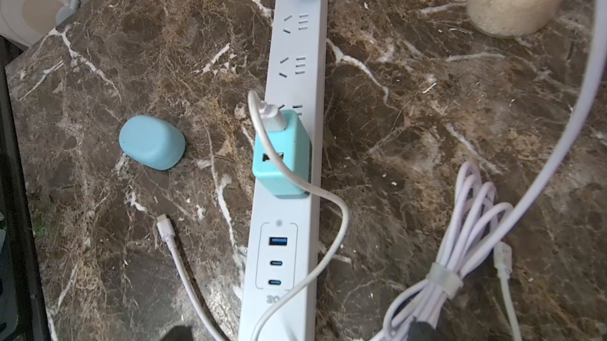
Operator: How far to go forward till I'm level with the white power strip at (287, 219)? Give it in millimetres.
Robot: About 107 millimetres.
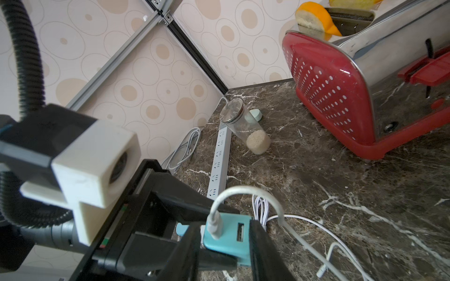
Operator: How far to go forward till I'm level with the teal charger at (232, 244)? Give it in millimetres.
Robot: About 9 millimetres.
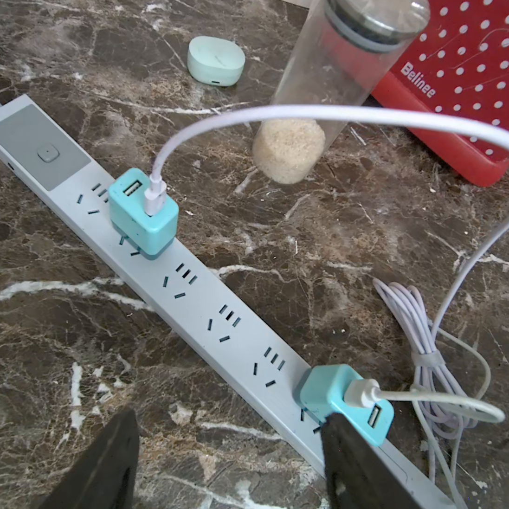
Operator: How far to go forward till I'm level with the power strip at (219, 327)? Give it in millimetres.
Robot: About 110 millimetres.
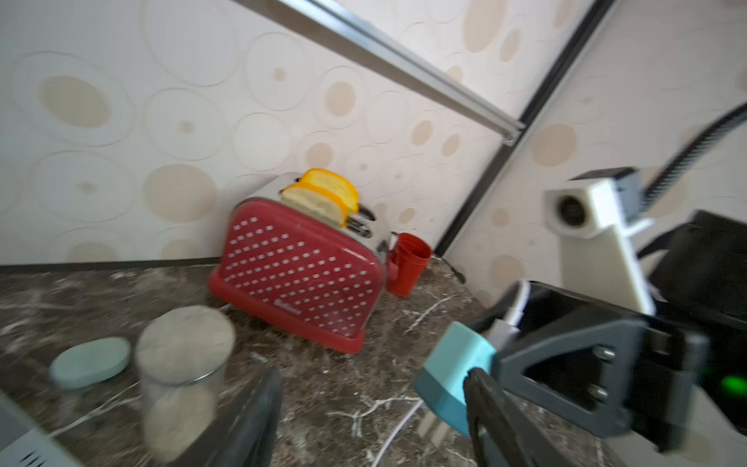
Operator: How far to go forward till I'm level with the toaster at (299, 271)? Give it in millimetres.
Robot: About 255 millimetres.
